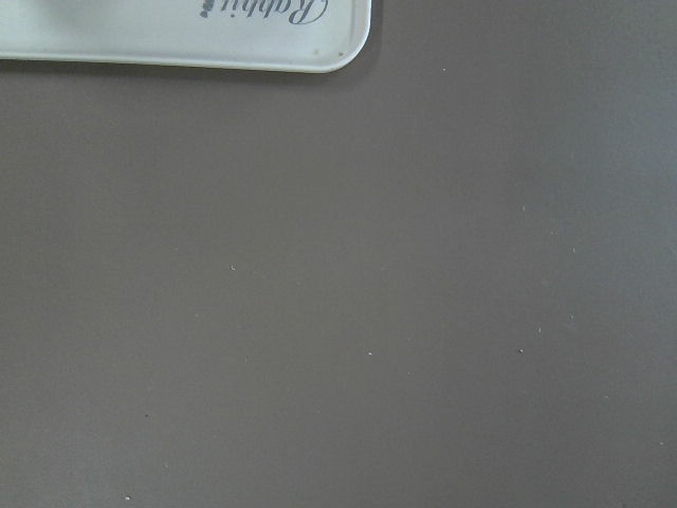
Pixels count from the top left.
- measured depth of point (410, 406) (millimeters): 351
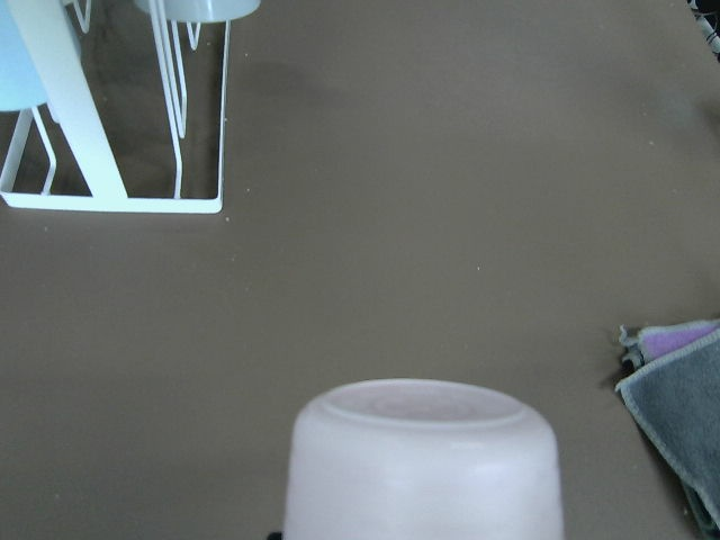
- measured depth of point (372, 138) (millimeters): 399
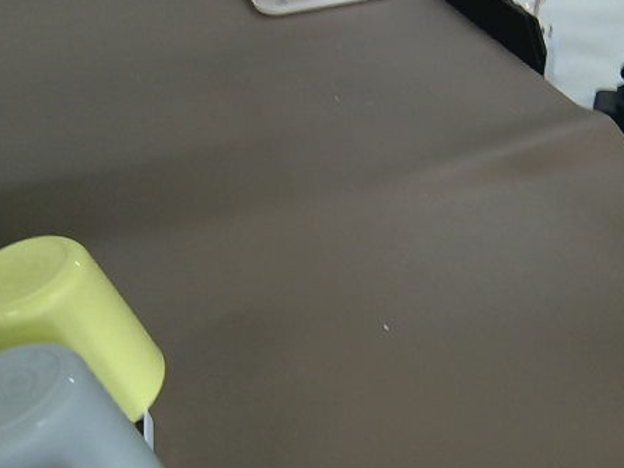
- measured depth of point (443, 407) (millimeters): 399
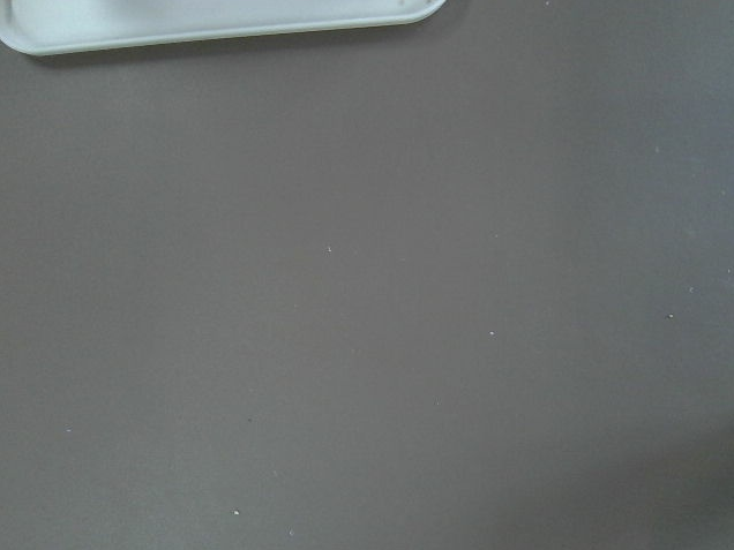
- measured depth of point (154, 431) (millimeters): 352
